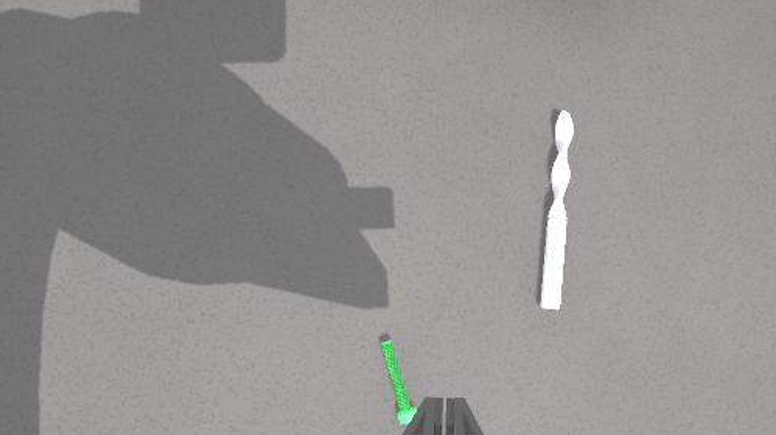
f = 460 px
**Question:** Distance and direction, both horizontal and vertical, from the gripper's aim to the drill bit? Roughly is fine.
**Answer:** Aligning the claw with the drill bit in the tool frame takes 51 mm to the right and 52 mm up.

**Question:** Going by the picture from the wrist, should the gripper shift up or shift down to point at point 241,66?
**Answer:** To aim directly at point 241,66, the end effector must shift, in its own camera frame, up.

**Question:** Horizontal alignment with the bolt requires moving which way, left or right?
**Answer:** The bolt lies to the gripper's left.

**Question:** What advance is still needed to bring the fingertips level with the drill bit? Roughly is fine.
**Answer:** Depth-wise, along the approach, the drill bit lies in front of the fingers by 91 mm.

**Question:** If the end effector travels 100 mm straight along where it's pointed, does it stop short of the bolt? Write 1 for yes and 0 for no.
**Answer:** 0

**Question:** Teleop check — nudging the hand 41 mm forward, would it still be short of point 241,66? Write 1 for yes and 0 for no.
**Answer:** 1

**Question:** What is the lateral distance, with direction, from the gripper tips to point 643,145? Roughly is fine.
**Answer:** The TCP must translate sideways to align with point 643,145, by 100 mm to the right.

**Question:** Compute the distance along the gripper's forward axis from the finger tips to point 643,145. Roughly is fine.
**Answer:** Looking down the gripper's axis, the fingertips are behind point 643,145 by 117 mm.

